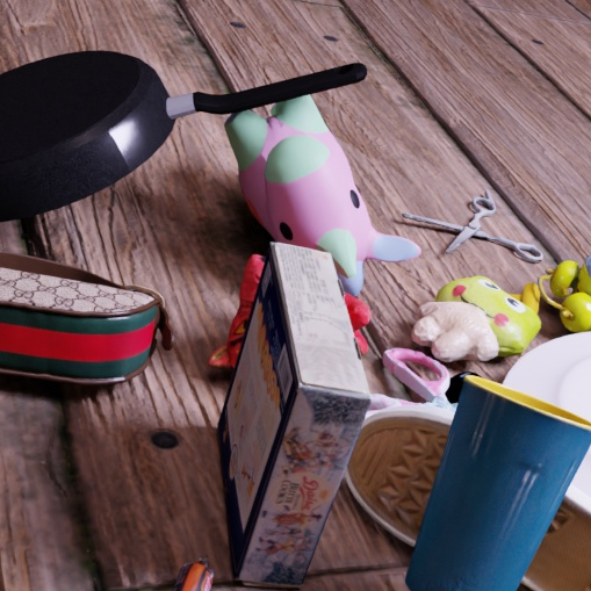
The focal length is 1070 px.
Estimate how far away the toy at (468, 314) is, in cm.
85.6
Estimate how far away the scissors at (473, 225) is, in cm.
103.6
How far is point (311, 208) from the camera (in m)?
0.820
